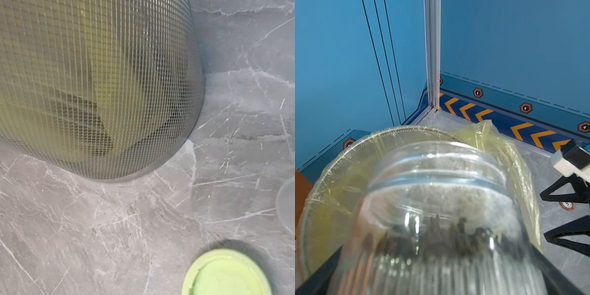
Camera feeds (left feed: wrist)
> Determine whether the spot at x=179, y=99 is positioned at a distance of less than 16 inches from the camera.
yes
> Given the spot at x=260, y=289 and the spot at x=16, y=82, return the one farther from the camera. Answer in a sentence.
Between the spot at x=16, y=82 and the spot at x=260, y=289, the one that lies farther from the camera is the spot at x=260, y=289.
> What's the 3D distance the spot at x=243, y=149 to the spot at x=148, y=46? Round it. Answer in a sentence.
Measured in 3D, the distance from the spot at x=243, y=149 to the spot at x=148, y=46 is 6 inches.
